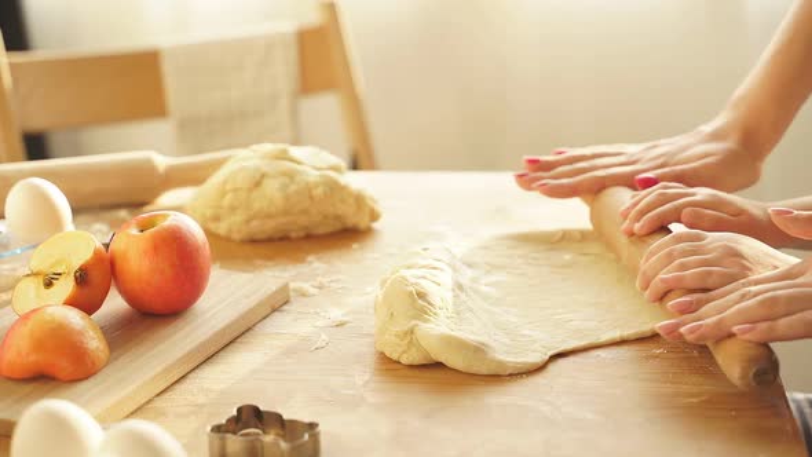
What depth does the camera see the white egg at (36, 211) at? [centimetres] Maybe 118.5 centimetres.
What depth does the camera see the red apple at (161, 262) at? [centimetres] Maybe 104.9 centimetres.
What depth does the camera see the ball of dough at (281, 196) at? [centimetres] Maybe 126.0 centimetres.
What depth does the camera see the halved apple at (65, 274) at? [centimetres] Maybe 103.9 centimetres.
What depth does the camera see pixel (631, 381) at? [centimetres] Maybe 96.1 centimetres.
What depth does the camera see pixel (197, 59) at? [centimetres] Maybe 163.1 centimetres.
